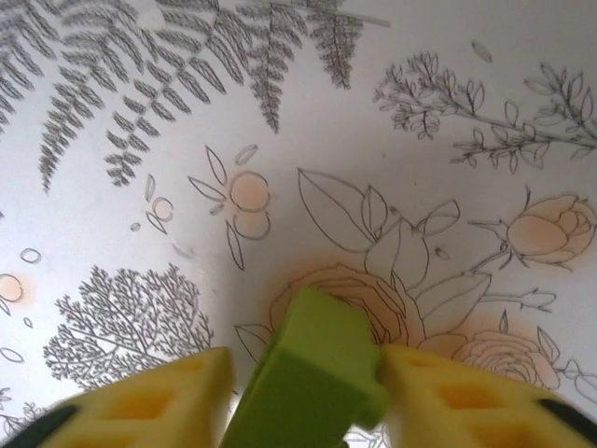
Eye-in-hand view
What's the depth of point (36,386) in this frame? Point (36,386) sits about 11.3 centimeters away.
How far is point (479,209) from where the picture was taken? It's roughly 8.5 centimeters from the lens.
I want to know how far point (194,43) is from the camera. I'd say 8.7 centimeters.
